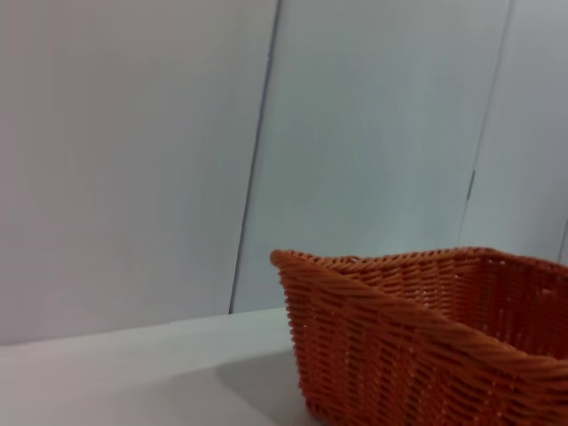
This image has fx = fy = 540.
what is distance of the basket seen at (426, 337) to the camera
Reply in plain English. That's 319 mm.
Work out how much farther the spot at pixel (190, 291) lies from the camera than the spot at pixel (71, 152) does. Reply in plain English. Something like 118 mm.
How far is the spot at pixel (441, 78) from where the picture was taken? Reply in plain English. Maybe 708 mm.
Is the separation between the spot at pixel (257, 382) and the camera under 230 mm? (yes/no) no
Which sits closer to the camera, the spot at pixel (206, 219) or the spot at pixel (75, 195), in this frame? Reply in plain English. That's the spot at pixel (75, 195).
